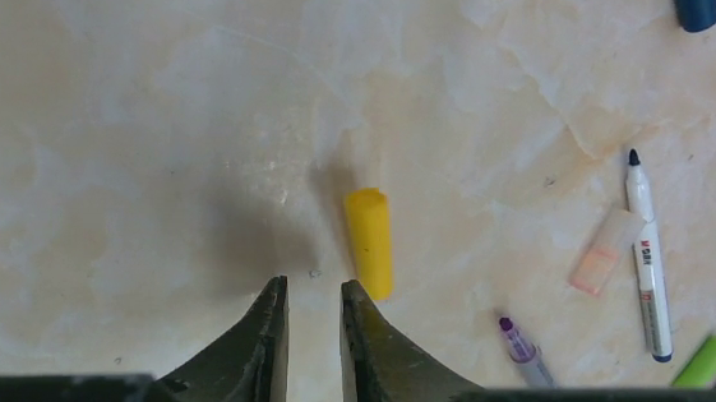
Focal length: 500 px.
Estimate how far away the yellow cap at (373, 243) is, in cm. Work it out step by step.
Actual size ~ 1.2 cm
Edge pixels: (352, 245), (389, 242)
Size in the image = sqrt((389 - 352)**2 + (245 - 242)**2) = 37 px
Depth = focal length * actual size / size in the image = 500 * 1.2 / 37 = 16.2 cm
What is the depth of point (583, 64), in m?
0.18
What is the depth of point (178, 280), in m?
0.14
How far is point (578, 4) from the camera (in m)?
0.17
